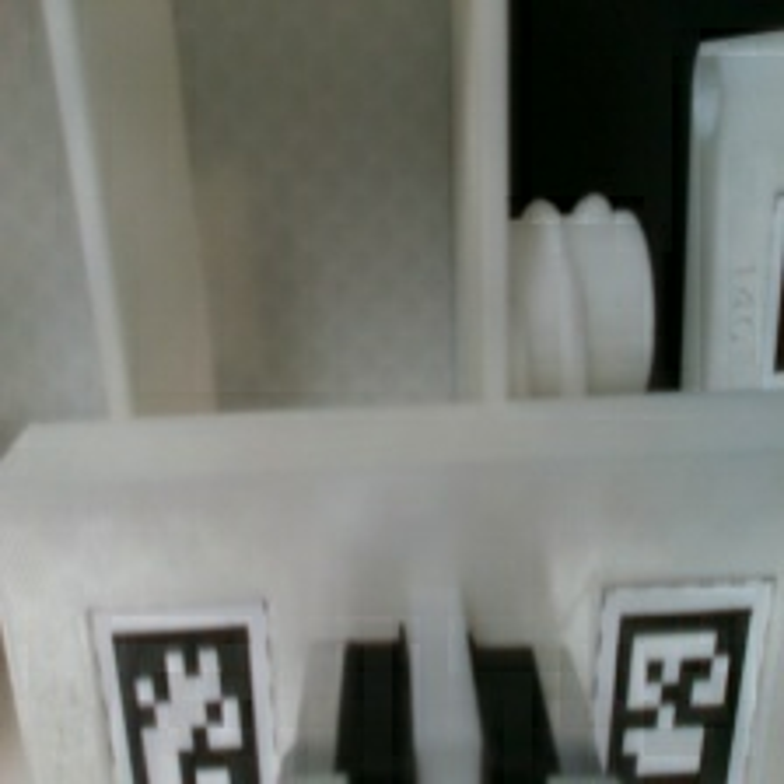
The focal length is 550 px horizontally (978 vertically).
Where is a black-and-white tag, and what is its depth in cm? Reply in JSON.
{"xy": [190, 694], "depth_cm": 7.4}
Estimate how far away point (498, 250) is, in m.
0.089
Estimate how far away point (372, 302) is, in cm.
13.1
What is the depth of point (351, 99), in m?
0.122
